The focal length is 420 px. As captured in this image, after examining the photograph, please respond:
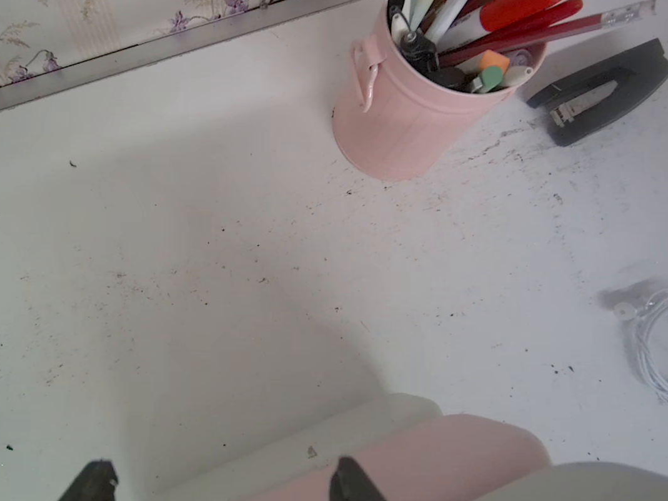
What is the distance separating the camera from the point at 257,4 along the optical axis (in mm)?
387

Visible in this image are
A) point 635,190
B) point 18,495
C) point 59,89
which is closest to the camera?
point 18,495

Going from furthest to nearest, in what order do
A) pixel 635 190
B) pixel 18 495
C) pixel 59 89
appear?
pixel 635 190 > pixel 59 89 > pixel 18 495

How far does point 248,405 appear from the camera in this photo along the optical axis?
11.71 inches

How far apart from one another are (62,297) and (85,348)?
4.0 cm

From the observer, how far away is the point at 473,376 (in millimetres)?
345

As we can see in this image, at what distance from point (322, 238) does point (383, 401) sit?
4.68 inches

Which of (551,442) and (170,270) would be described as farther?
(551,442)

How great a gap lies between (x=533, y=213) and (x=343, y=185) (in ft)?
0.496

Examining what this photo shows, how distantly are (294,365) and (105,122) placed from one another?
0.236 meters

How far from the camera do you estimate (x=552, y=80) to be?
1.376 ft

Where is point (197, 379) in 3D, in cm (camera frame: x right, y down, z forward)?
(-9.9, 8.8, 29.1)

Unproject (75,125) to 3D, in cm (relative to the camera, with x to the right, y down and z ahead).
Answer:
(-21.0, -9.7, 30.4)

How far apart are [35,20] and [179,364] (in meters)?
0.277

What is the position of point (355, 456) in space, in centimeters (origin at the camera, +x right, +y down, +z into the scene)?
(0.9, 10.6, 24.5)

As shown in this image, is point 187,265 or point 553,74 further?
point 553,74

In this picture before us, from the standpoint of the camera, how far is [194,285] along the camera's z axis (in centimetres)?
30.4

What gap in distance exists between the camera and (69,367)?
0.268 metres

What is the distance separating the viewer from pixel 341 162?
13.99 inches

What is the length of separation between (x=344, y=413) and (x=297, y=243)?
120mm

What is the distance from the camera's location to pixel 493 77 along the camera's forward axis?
240mm

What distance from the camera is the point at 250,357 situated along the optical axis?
30.5 centimetres

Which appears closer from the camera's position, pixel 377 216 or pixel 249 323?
pixel 249 323
